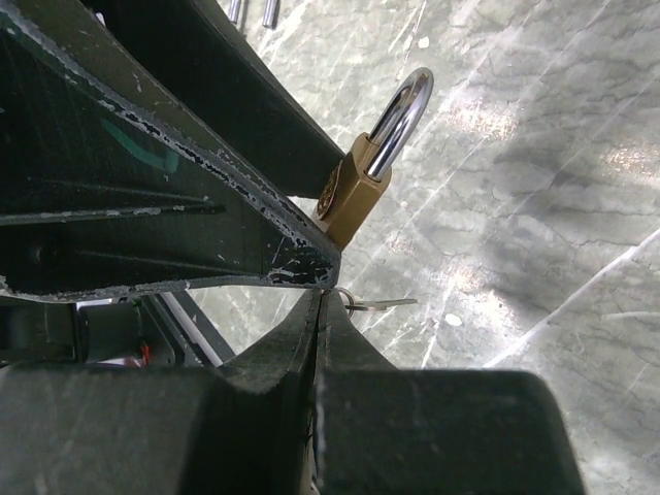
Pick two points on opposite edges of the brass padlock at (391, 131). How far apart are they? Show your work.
Real size ≈ 4.6 cm
Opposite edges: (324, 231), (431, 73)
Size in pixels = √((431 − 324)² + (231 − 73)²) = 191 px
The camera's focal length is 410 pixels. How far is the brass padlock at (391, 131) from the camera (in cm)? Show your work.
Distance = focal length × real size / size in pixels = 410 × 4.6 / 191 = 9.9 cm
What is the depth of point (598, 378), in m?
0.152
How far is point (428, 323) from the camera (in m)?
0.205
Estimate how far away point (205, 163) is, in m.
0.084
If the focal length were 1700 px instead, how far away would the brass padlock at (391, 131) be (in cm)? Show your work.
Distance = focal length × real size / size in pixels = 1700 × 4.6 / 191 = 40.9 cm
